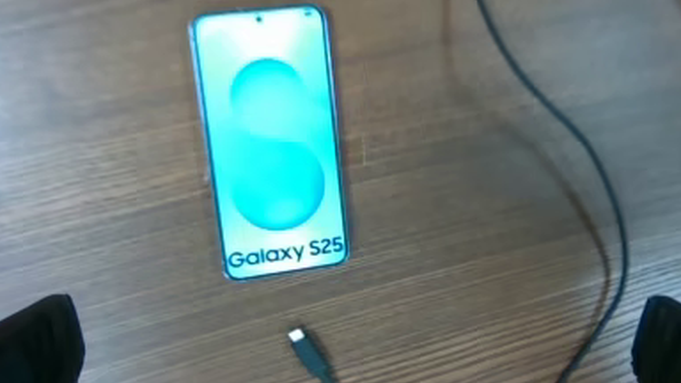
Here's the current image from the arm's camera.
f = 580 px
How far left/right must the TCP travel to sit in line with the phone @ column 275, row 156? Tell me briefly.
Maybe 48 mm to the left.
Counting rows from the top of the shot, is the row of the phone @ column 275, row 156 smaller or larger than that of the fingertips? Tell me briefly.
The row number is smaller for the phone @ column 275, row 156.
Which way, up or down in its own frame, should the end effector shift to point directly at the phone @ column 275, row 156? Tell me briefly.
Move the gripper down.
